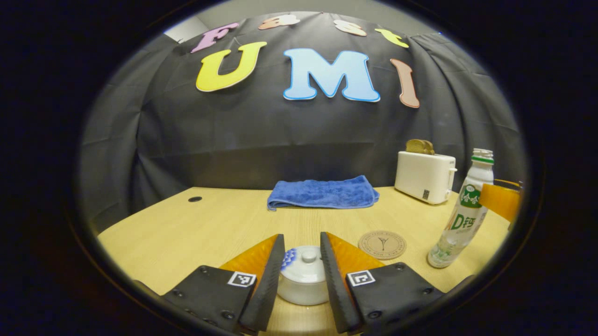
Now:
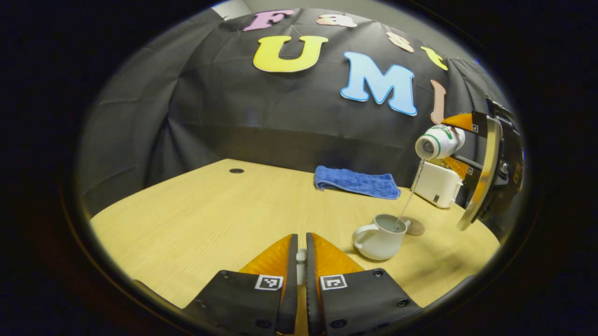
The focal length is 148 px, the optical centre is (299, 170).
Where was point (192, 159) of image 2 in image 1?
[164, 191]
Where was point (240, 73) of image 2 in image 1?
[186, 99]
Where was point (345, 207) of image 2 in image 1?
[293, 230]
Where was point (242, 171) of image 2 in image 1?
[200, 198]
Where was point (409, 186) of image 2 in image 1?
[392, 184]
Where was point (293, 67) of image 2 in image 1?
[231, 81]
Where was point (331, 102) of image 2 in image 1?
[276, 108]
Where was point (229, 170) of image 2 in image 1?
[188, 199]
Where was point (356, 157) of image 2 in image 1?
[317, 164]
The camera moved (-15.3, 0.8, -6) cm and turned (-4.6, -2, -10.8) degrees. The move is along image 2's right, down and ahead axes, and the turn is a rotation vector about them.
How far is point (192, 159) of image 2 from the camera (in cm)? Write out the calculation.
Same point in image 1: (164, 191)
Lens distortion: too large to triangulate
Depth by eye ≈ 61.8 cm
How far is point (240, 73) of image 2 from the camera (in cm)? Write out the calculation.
Same point in image 1: (186, 99)
Lens distortion: too large to triangulate
Depth by eye ≈ 49.8 cm
